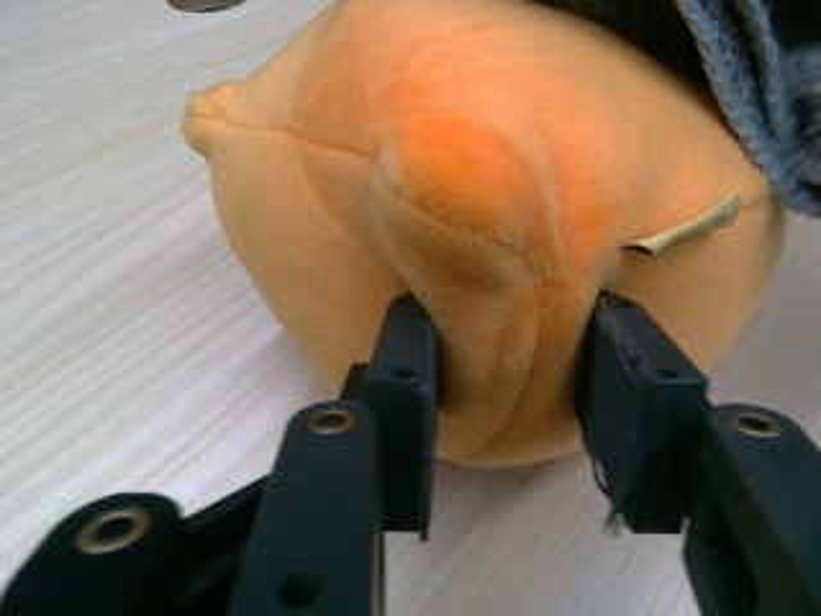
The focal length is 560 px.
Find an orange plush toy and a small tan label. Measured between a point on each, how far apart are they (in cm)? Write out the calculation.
Orange plush toy: at (463, 157), depth ≈ 8.0 cm
Small tan label: at (717, 219), depth ≈ 9.6 cm
Difference in the image plane ≈ 4.4 cm
Depth difference = 9.6 - 8.0 = 1.6 cm
Total distance = √(difference in the image plane² + depth difference²) = √(4.4² + 1.6²) = 4.7 cm
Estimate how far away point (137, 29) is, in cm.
31.0
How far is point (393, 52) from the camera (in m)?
0.093
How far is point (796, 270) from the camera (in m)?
0.208
